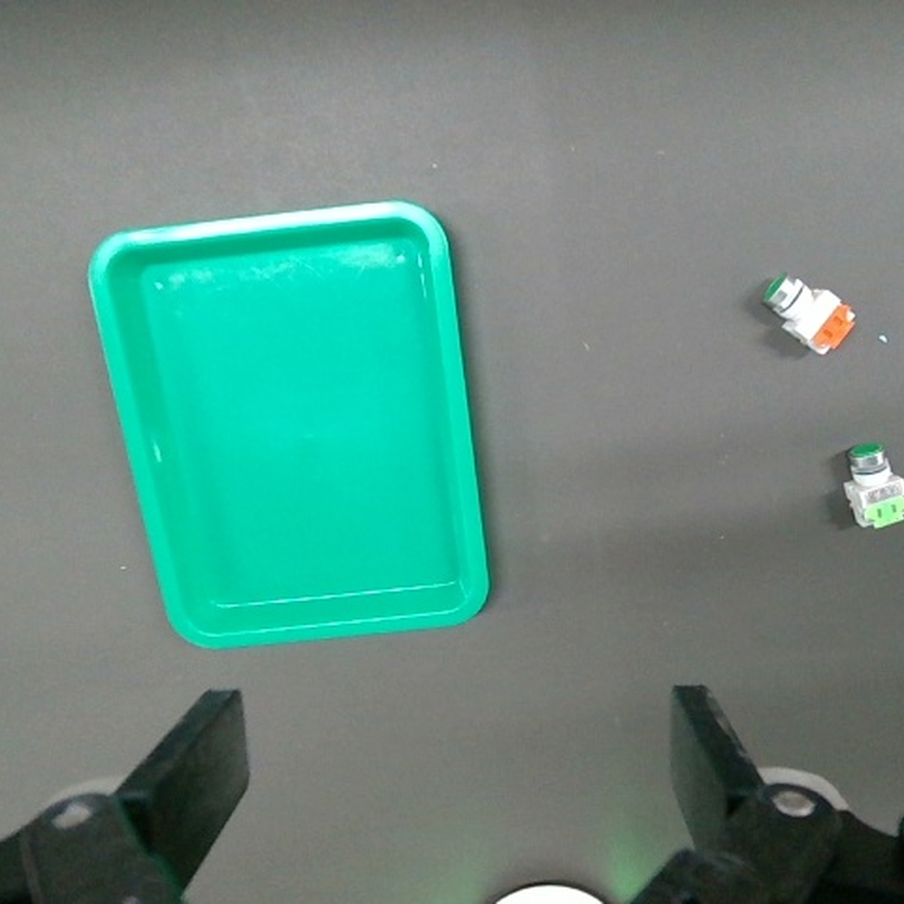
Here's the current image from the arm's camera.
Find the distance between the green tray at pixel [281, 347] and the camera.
About 56.7 centimeters from the camera.
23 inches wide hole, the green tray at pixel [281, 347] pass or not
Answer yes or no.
Yes
